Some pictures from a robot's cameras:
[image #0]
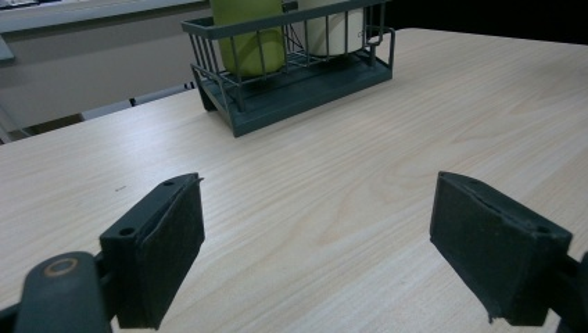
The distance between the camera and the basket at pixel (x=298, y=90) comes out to 0.346m.
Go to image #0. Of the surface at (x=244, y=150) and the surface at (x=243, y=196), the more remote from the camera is the surface at (x=244, y=150).
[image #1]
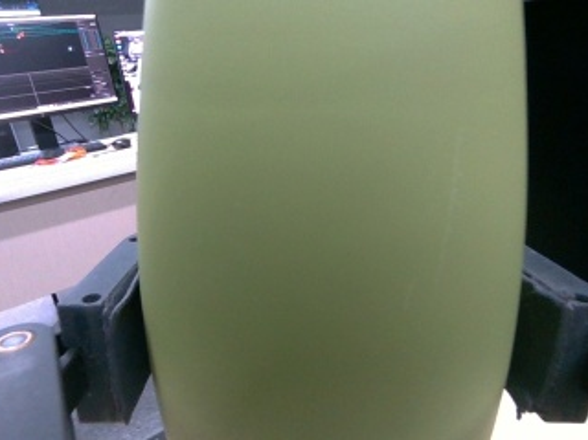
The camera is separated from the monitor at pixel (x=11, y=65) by 1.427m.
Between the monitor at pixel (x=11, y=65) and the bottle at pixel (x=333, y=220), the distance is 1.823m.
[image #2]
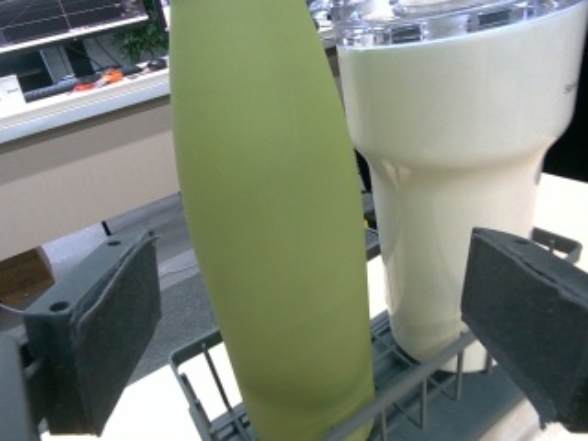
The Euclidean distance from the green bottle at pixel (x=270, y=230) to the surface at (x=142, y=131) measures 1.354m.
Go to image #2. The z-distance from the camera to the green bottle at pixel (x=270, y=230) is 0.123m.
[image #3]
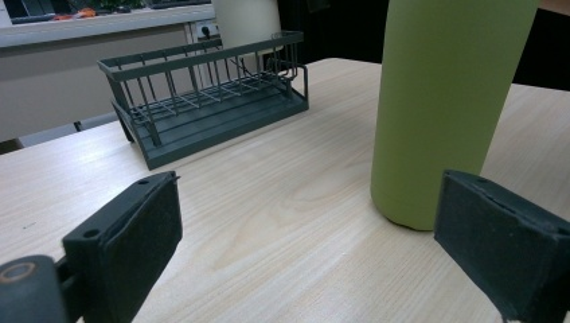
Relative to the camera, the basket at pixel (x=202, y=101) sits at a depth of 0.389m.
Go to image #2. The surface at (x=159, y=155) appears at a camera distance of 1.409m.
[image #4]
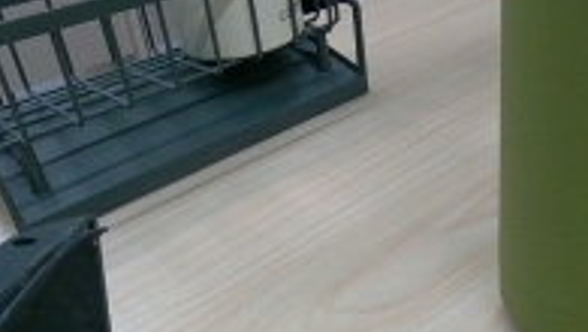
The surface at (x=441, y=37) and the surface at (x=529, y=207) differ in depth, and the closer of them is the surface at (x=529, y=207).
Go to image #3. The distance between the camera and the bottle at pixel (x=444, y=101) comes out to 0.155m.
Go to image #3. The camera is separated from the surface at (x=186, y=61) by 0.296m.
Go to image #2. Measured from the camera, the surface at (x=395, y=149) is 0.173m away.
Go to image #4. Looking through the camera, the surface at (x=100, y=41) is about 1.737m away.
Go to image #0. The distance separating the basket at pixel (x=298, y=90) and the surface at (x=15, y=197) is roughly 0.285m.
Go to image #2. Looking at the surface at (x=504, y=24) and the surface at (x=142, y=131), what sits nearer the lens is the surface at (x=504, y=24).
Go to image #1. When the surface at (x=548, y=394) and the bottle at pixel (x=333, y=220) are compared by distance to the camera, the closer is the bottle at pixel (x=333, y=220).
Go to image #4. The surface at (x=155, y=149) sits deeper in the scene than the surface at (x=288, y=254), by 0.079m.
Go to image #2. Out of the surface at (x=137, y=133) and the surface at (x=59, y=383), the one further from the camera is the surface at (x=137, y=133).
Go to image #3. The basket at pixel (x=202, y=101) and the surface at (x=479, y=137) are 0.322m apart.
